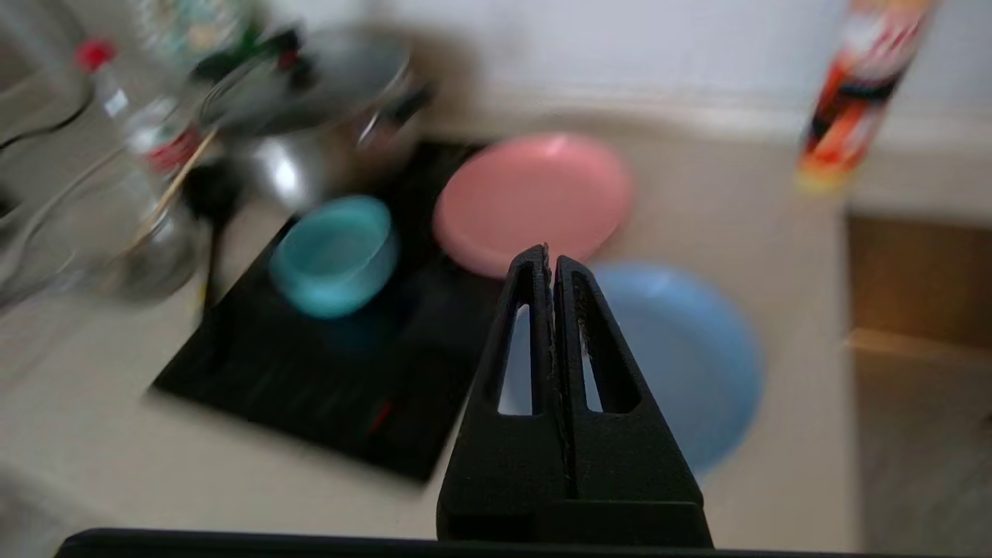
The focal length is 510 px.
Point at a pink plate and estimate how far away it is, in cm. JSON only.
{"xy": [539, 192], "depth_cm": 55.2}
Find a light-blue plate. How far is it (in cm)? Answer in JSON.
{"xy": [683, 326], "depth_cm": 41.9}
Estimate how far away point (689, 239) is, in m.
0.471
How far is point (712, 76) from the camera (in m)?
0.570
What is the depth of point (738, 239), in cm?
46.0
